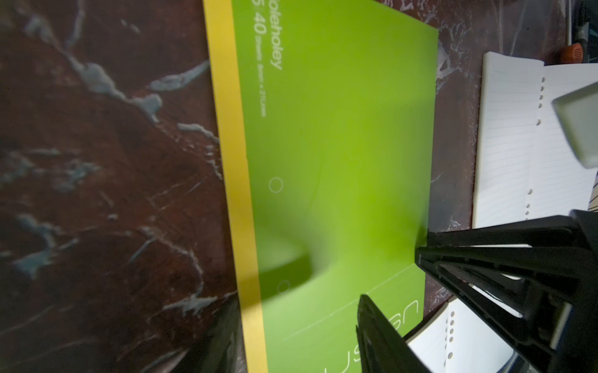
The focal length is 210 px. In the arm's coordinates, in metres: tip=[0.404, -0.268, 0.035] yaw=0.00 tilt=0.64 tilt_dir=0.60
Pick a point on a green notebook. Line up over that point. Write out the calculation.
Green notebook: pixel (325, 69)
Where the gripper would land: (282, 286)
Error right in the image ≈ 0.024 m
Error up in the image ≈ 0.103 m
Image right, in the arm's axes = (cos(yaw), sin(yaw)) = (cos(0.00), sin(0.00)) = (1.000, 0.000)
Image up, in the arm's axes = (-sin(yaw), cos(yaw)) = (0.000, 1.000)
Move = error right * image right + error up * image up = 0.024 * (1.000, 0.000) + 0.103 * (0.000, 1.000) = (0.024, 0.103) m
Target = tip + move = (0.404, -0.268) + (0.024, 0.103) = (0.428, -0.165) m
Distance to move = sqrt(0.024^2 + 0.103^2) = 0.106 m
Already lined up (within 0.02 m)? 0.106 >= 0.02, so no
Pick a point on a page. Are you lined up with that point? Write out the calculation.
Page: pixel (511, 78)
Where the gripper would land: (282, 286)
Error right in the image ≈ 0.261 m
Error up in the image ≈ 0.137 m
Image right, in the arm's axes = (cos(yaw), sin(yaw)) = (cos(0.00), sin(0.00)) = (1.000, 0.000)
Image up, in the arm's axes = (-sin(yaw), cos(yaw)) = (0.000, 1.000)
Move = error right * image right + error up * image up = 0.261 * (1.000, 0.000) + 0.137 * (0.000, 1.000) = (0.261, 0.137) m
Target = tip + move = (0.404, -0.268) + (0.261, 0.137) = (0.665, -0.131) m
Distance to move = sqrt(0.261^2 + 0.137^2) = 0.295 m
Lined up (within 0.02 m)? 0.295 >= 0.02, so no
